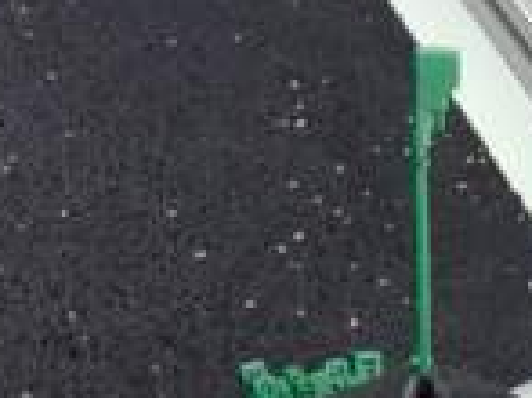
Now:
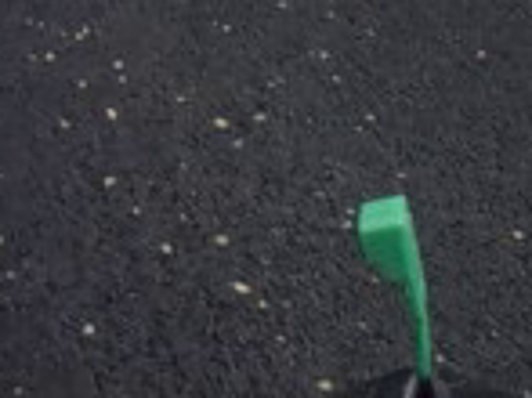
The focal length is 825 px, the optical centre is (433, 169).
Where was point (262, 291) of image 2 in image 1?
out of view
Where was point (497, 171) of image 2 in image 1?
[163, 150]
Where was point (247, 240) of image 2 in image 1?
out of view
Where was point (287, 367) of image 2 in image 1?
out of view
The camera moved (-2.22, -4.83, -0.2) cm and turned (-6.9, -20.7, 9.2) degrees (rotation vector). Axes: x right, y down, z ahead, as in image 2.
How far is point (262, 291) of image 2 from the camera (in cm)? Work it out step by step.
In image 1: out of view, so can't triangulate
Depth ≈ 35.8 cm
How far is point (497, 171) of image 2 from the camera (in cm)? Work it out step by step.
In image 1: (163, 150)
Lens distortion: too large to triangulate
Depth ≈ 40.4 cm
